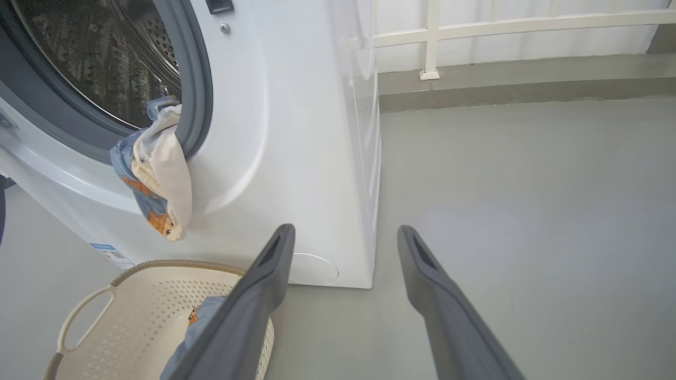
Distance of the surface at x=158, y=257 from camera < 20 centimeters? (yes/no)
no
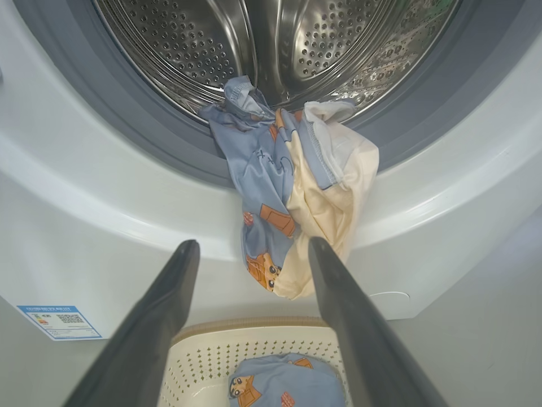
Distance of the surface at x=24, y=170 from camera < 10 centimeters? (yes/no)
no
